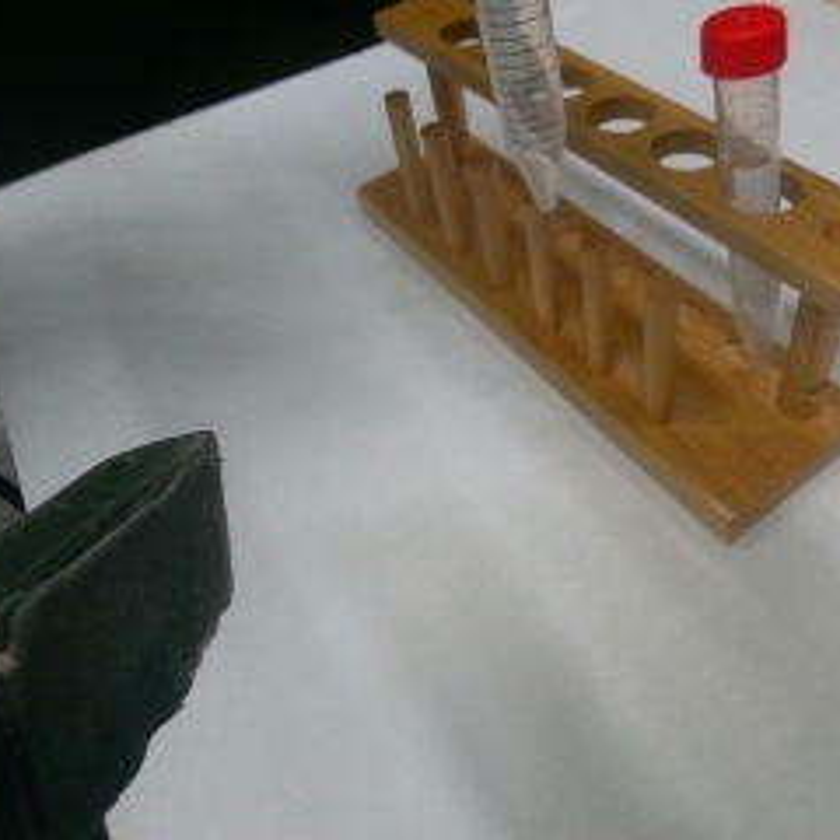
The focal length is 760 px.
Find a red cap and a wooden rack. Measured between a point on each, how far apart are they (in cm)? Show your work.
Red cap: pixel (729, 61), depth ≈ 18.6 cm
Wooden rack: pixel (729, 428), depth ≈ 25.4 cm
Difference across the image ≈ 9.3 cm
Depth difference = 25.4 - 18.6 = 6.8 cm
Total distance = √(difference across the image² + depth difference²) = √(9.3² + 6.8²) = 11.5 cm
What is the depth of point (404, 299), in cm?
33.4
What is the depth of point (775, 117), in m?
0.20
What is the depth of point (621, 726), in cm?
21.2
